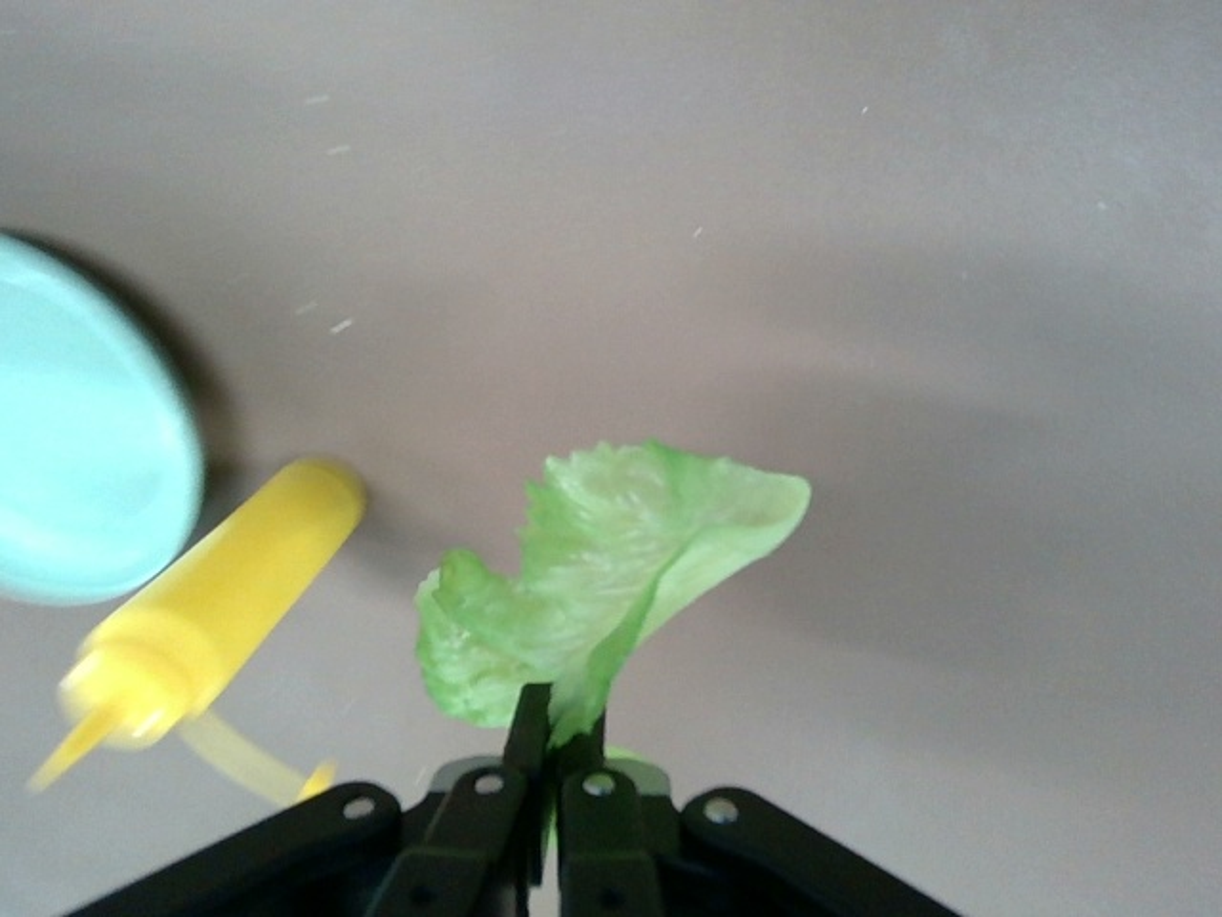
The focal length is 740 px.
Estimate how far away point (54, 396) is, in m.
0.379
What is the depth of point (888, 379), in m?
0.337
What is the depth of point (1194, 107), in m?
0.280
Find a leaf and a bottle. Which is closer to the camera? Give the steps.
Leaf: pixel (600, 574), depth ≈ 14.1 cm
Bottle: pixel (199, 610), depth ≈ 26.7 cm
Comparison: 14.1 < 26.7
Closer: leaf
